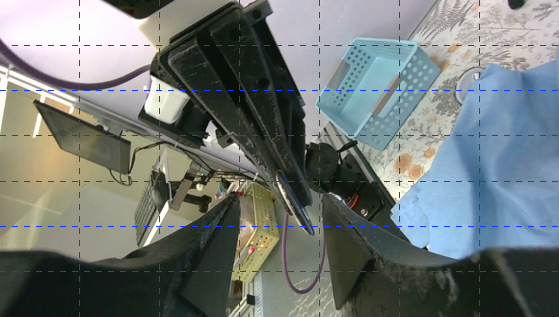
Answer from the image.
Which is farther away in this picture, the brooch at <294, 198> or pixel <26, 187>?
Pixel <26, 187>
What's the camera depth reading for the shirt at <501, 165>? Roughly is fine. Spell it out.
Twenty-nine centimetres
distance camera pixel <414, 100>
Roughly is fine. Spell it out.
Fifty-five centimetres
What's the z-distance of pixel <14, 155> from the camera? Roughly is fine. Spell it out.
Two hundred forty-two centimetres
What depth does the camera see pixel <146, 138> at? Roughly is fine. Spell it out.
Eighty-two centimetres
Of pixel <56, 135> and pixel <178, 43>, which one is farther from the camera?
Pixel <56, 135>
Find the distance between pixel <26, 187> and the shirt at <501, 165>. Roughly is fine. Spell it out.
Three hundred forty-eight centimetres
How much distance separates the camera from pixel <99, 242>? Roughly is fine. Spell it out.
Two hundred twenty-one centimetres
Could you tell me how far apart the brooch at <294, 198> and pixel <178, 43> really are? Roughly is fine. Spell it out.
Twelve centimetres
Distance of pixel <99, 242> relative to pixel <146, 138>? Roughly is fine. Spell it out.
One hundred eighty-seven centimetres
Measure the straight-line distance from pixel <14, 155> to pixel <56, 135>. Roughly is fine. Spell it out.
Two hundred thirty-eight centimetres
